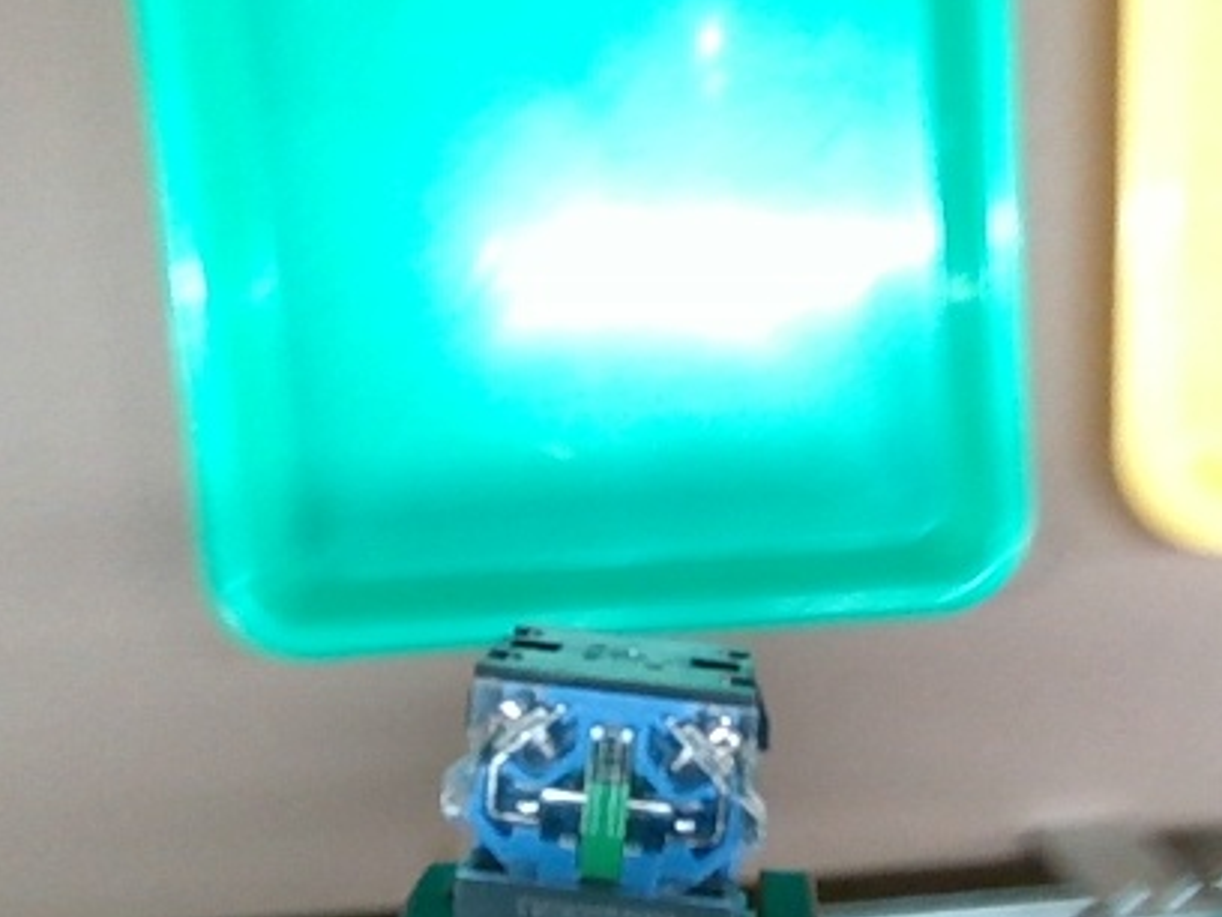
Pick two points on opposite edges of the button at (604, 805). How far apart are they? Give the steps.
Physical size: about 1.8 cm
Edge pixels: (598, 882), (612, 727)
Size in the image = sqrt((612 - 598)^2 + (882 - 727)^2) = 156 px
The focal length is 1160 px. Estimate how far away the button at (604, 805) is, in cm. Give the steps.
Distance = focal length * physical size / size in the image = 1160 * 1.8 / 156 = 13.4 cm
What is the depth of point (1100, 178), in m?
0.363
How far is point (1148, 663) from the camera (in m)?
0.385
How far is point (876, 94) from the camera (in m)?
0.359
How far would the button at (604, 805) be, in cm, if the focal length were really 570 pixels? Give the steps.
Distance = focal length * physical size / size in the image = 570 * 1.8 / 156 = 6.6 cm
